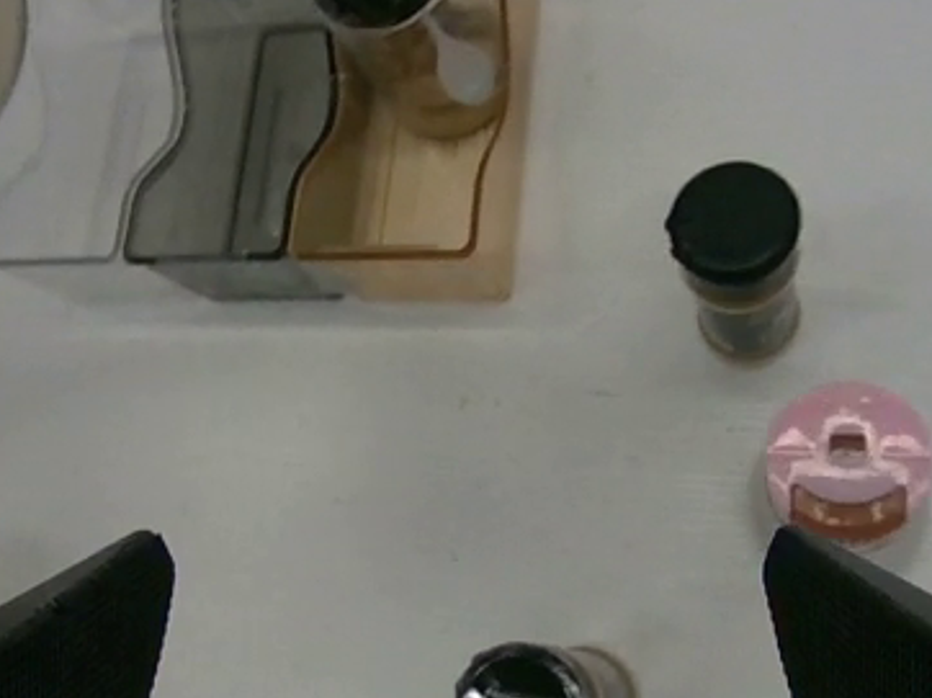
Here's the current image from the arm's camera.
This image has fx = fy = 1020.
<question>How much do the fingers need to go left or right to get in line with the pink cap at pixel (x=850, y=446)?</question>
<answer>10.7 cm to the right, more or less.</answer>
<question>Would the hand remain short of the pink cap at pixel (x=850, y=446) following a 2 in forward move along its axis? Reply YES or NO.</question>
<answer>YES.</answer>
